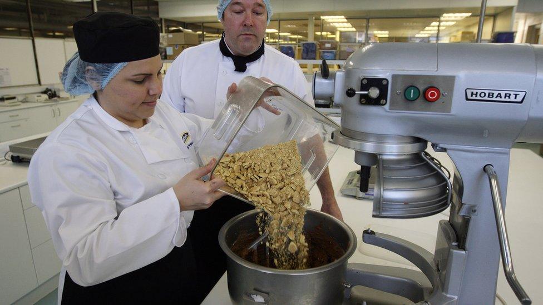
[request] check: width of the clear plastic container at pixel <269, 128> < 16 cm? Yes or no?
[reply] No
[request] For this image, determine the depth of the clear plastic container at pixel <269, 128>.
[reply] Approx. 48.9 in
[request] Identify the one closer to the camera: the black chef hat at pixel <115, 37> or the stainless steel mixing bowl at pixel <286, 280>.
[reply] The stainless steel mixing bowl
